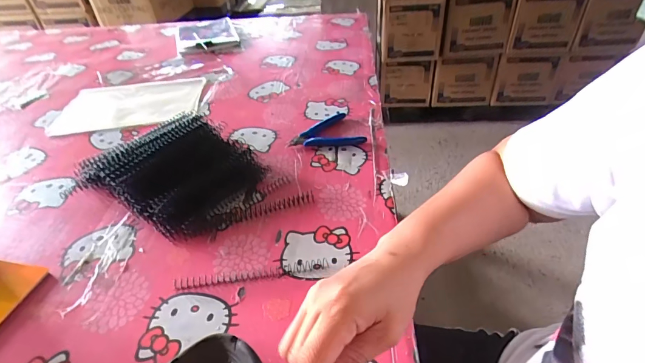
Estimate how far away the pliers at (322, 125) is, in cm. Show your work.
Edges: (289, 143), (367, 139)
Physical span across the line of sight ≈ 12.8 cm
Apparent span = √((367 − 289)² + (143 − 139)²) = 78 px
Focal length ≈ 360 px
Distance from the camera = focal length × physical span / apparent span = 360 × 12.8 / 78 = 59.1 cm
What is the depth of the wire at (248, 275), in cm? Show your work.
Edges: (173, 283), (323, 265)
Physical span across the line of sight ≈ 16.3 cm
Apparent span = √((323 − 173)² + (283 − 265)²) = 151 px
Distance from the camera = focal length × physical span / apparent span = 360 × 16.3 / 151 = 38.9 cm
